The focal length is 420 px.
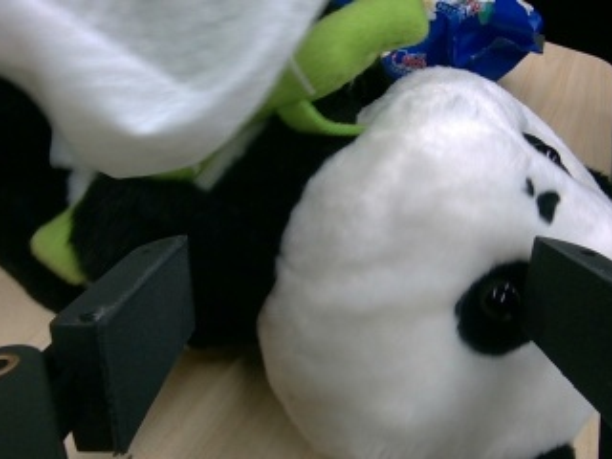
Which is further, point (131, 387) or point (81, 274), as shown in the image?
point (81, 274)

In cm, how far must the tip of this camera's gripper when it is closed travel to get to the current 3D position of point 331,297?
1.3

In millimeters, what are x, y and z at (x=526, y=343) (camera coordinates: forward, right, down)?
(97, 53, 27)

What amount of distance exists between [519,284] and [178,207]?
0.308 feet

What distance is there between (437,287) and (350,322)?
25 mm

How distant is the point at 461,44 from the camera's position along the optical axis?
281mm

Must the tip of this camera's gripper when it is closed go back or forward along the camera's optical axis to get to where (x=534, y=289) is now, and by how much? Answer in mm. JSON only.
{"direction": "back", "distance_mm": 24}

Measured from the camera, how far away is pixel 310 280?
0.12 metres

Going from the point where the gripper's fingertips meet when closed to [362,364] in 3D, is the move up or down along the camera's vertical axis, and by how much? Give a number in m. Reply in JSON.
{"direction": "down", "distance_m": 0.030}

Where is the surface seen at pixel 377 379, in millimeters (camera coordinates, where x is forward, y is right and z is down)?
(114, 20, 42)

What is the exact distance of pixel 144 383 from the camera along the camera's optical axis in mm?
73

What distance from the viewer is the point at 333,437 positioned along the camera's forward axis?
12.4cm

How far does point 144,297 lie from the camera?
73mm

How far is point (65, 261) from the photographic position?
0.12 metres

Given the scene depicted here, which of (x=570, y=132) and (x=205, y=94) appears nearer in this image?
(x=205, y=94)

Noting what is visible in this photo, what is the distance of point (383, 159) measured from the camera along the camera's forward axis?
11.0cm

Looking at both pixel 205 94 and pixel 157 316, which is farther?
pixel 205 94

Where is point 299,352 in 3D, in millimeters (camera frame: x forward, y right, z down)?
(121, -2, 36)

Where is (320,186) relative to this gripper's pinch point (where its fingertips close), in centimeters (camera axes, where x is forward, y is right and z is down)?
(0.3, -1.0, -2.0)

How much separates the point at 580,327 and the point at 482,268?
0.95 inches

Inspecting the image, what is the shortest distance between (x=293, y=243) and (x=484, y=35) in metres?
0.26

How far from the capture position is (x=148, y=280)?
2.95 inches

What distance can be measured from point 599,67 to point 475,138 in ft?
1.31

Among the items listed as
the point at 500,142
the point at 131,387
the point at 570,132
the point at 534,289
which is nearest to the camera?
the point at 131,387

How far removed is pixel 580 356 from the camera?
7.4 cm

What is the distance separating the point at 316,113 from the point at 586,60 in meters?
0.42

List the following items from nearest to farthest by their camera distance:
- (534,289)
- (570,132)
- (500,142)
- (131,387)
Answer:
1. (131,387)
2. (534,289)
3. (500,142)
4. (570,132)
